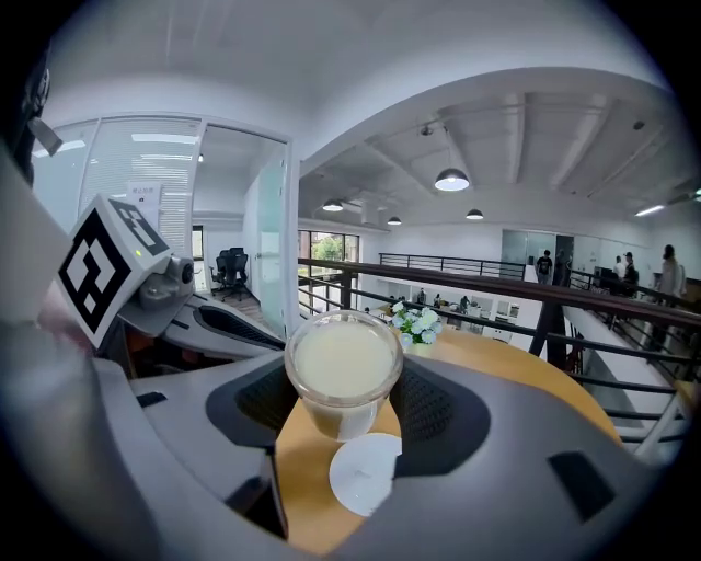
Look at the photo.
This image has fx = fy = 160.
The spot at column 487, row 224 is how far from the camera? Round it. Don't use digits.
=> Fifteen feet.
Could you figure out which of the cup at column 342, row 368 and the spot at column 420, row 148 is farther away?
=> The spot at column 420, row 148.
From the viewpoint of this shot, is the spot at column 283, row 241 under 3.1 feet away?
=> No.
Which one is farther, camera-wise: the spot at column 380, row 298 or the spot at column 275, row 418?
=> The spot at column 380, row 298.
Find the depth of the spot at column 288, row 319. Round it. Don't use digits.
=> Six feet.
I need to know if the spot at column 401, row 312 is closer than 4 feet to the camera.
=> Yes.
